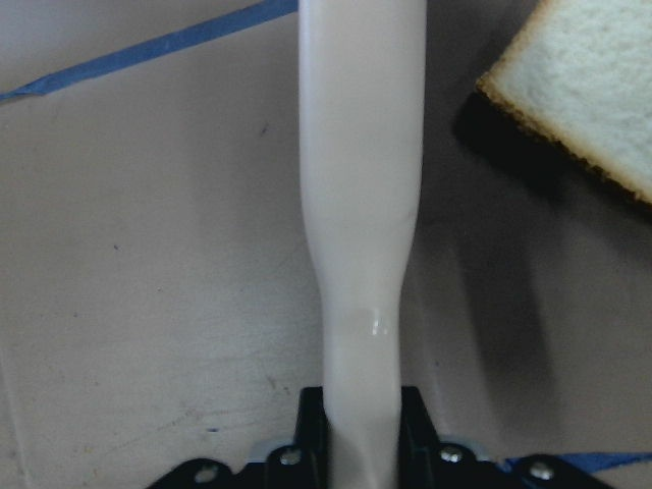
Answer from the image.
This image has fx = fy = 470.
Question: What's the camera's distance to the surface at (167, 134), in meters? Roughly is fine.
Answer: 0.25 metres or so.

Question: distance camera the surface at (532, 78)
(in meters) Roughly is fine.
Answer: Depth: 0.19 metres.

Question: How far does the surface at (428, 99) sit from the surface at (489, 51), in meters? Roughly is fine.
Answer: roughly 0.03 metres

Question: Measure the straight-line distance from the surface at (418, 31) to the surface at (124, 127). (in meters) Roughly is fine.
Answer: Close to 0.18 metres.

Question: At what distance from the camera does the surface at (428, 99) appear, in meters? Roughly is fine.
Answer: I'd estimate 0.22 metres.

Question: Estimate the depth separation of the surface at (418, 31) relative to the surface at (279, 468). (in meters) Roughly is fine.
Answer: Around 0.03 metres deeper.

Question: From this vantage point, how far off is the surface at (124, 127), in meters? Roughly is fine.
Answer: 0.26 metres.

Question: What distance is there between the surface at (167, 134) and the surface at (279, 468), in meters? Roughly is fine.
Answer: About 0.20 metres apart.

